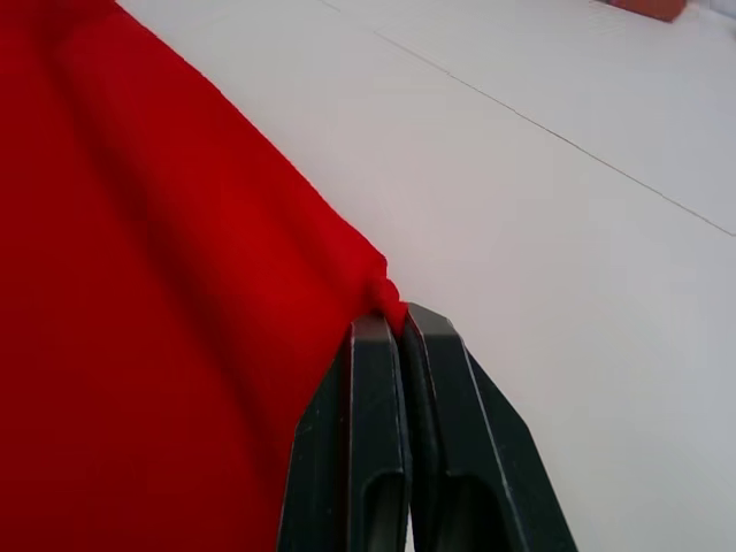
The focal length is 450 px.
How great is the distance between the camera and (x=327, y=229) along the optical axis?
0.126 m

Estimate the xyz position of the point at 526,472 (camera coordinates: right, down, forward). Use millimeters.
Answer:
(20, 25, 57)

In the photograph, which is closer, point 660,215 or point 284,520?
point 284,520

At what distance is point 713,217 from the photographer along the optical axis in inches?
8.70

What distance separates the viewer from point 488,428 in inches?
2.39

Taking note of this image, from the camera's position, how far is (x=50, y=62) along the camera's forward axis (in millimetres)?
211

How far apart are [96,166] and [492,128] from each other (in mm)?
188

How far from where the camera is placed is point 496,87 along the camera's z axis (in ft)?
0.887

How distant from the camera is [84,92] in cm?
19.6

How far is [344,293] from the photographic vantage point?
110 millimetres

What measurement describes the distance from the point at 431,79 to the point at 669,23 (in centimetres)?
29.2

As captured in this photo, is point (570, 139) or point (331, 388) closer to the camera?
point (331, 388)

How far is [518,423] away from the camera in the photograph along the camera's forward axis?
6.2 centimetres

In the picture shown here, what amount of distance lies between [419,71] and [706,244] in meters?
0.175

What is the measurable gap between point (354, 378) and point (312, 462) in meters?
0.013

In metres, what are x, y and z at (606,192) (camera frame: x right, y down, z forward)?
(0.115, -0.039, 0.220)

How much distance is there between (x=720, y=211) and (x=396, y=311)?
223mm

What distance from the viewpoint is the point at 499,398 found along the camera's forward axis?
6.5 cm

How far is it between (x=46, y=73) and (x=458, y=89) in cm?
20.8

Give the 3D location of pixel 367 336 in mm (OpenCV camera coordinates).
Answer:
(-1, 11, 76)

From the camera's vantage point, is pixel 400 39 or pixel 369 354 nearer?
pixel 369 354
